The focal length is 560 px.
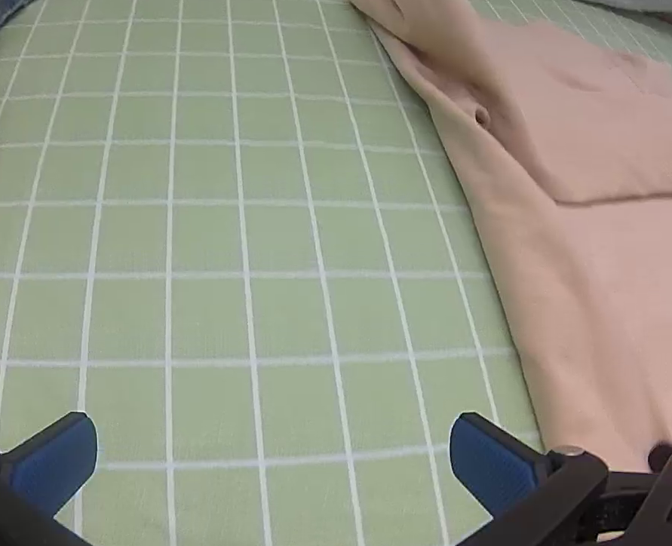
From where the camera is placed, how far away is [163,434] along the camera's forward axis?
8.87 inches

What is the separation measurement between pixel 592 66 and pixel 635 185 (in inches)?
6.65

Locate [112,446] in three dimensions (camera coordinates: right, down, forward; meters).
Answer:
(-0.093, 0.073, 0.217)

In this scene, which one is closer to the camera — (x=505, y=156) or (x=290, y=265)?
(x=290, y=265)

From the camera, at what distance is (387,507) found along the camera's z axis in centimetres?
22.9

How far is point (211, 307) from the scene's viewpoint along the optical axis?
26.5cm

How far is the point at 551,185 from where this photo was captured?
35.8 centimetres

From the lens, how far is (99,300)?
253mm

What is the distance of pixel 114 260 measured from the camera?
0.874 feet

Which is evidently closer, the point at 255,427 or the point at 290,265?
the point at 255,427

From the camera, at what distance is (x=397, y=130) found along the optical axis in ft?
1.212

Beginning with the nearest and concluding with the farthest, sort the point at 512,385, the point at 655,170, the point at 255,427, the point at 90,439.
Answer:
1. the point at 90,439
2. the point at 255,427
3. the point at 512,385
4. the point at 655,170

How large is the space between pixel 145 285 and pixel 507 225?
20.7 cm

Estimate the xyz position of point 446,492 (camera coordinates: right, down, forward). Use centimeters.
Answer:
(5.1, 9.8, 23.9)

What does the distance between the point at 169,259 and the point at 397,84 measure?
0.225m

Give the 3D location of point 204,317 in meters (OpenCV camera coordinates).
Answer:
(-0.062, 0.021, 0.261)

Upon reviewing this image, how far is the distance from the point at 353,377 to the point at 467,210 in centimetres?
13.9

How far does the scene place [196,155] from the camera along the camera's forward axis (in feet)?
1.043

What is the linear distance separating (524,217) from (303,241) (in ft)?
0.445

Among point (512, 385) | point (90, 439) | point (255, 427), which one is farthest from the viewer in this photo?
point (512, 385)

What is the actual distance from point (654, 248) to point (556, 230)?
0.114 meters

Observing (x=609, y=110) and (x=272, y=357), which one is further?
(x=609, y=110)

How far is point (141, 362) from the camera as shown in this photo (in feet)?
0.791
